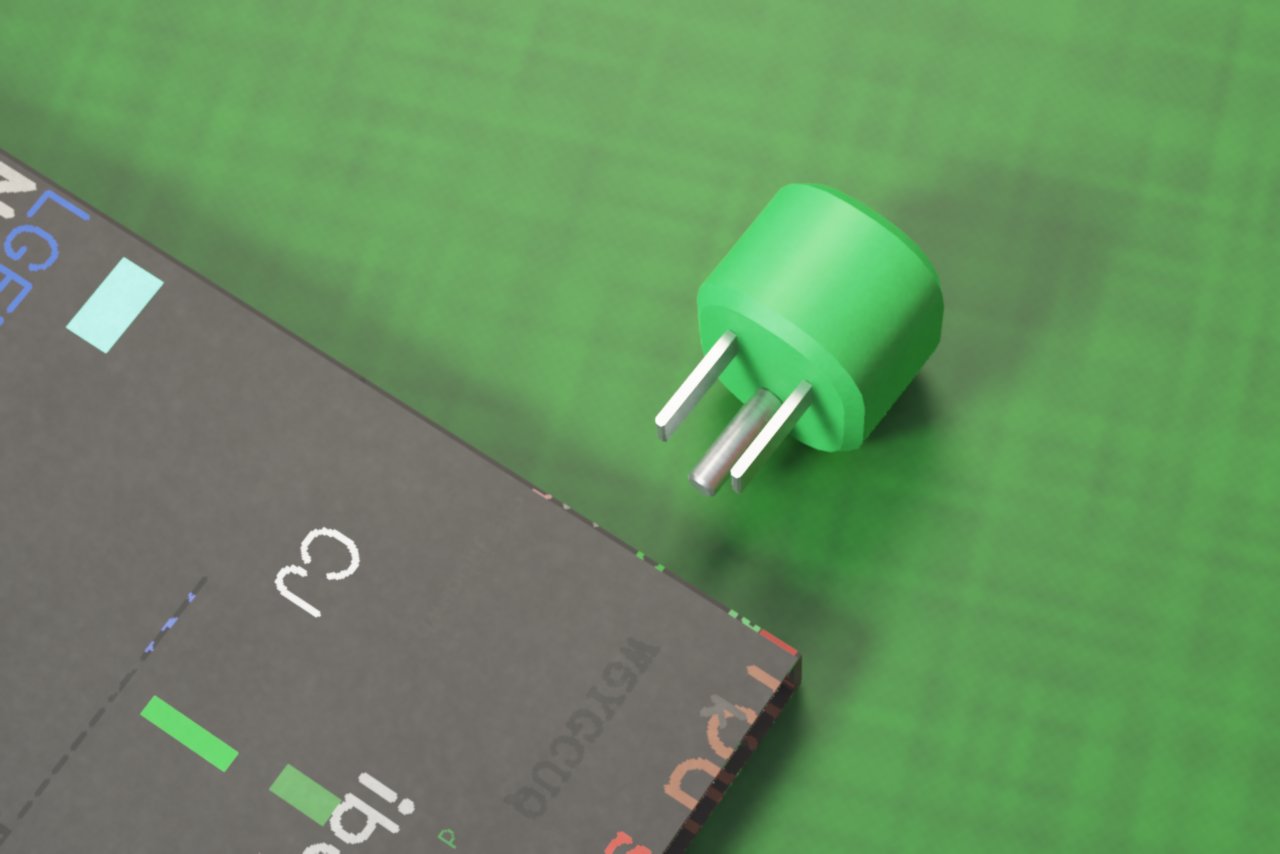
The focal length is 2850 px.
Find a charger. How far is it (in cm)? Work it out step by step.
Position in the image: (808, 331)
Endpoints: (690, 482), (891, 224)
Span in pixels = sqrt((891 - 690)**2 + (482 - 224)**2) = 327 px
Real span ~ 4.5 cm
Depth = focal length * real span / span in pixels = 2850 * 4.5 / 327 = 39.2 cm
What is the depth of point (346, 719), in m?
0.383
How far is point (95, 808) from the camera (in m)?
0.380
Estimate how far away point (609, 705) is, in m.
0.382
